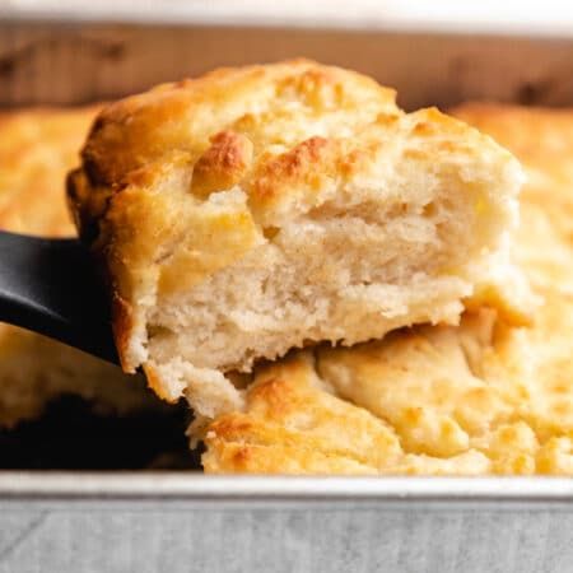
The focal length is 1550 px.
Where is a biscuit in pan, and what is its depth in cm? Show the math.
Pixel: (287, 220)
Edges: (84, 236), (516, 201)
Apparent size = √((516 - 84)² + (236 - 201)²) = 433 px
True size ≈ 7.8 cm
Depth = focal length × true size / apparent size = 1550 × 7.8 / 433 = 27.9 cm
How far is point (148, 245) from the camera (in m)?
0.271
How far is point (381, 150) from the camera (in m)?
0.278
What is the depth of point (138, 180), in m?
0.280
